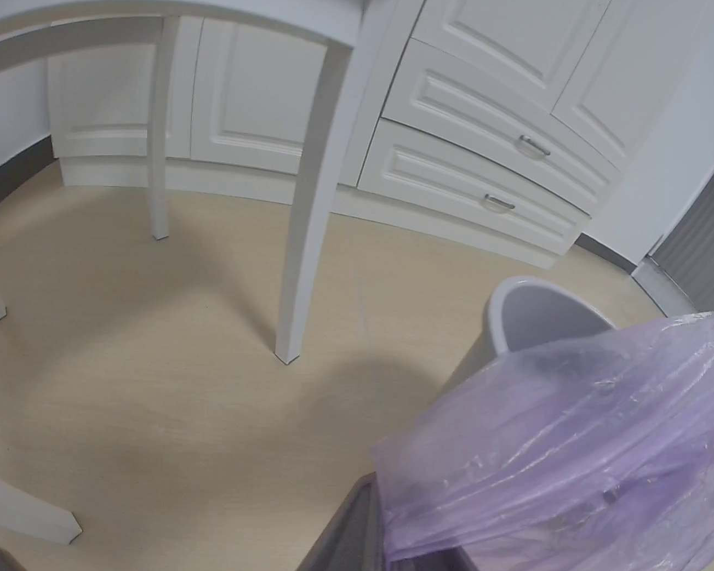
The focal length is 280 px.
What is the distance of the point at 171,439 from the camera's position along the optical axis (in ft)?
0.82

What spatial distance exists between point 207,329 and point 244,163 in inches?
17.01

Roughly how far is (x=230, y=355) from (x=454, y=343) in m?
0.37

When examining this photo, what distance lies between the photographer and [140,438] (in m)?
0.24

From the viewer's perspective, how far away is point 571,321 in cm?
23.9

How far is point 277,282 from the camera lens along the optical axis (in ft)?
1.61

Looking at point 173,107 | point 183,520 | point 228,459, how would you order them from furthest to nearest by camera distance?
1. point 173,107
2. point 228,459
3. point 183,520

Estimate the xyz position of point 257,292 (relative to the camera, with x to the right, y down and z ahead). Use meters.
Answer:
(-0.162, 0.009, 0.457)

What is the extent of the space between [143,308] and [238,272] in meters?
0.17

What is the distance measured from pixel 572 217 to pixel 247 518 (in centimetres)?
111.4

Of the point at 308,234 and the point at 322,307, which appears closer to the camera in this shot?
the point at 308,234

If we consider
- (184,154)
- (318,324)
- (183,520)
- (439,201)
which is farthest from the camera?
(439,201)

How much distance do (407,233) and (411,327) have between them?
37.1 centimetres

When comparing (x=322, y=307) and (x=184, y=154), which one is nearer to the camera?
(x=322, y=307)

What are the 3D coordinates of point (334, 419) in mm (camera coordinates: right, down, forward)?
(-30, 162, 322)

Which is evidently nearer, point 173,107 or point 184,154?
point 173,107

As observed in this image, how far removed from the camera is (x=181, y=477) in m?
0.22

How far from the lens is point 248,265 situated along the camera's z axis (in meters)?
0.51

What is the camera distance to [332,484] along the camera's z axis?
26.0cm

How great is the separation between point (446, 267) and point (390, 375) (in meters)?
0.39

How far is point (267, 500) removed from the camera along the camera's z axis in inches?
9.10

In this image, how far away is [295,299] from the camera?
0.974ft

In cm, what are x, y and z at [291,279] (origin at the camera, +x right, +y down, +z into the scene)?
(-6.6, -0.7, 28.7)
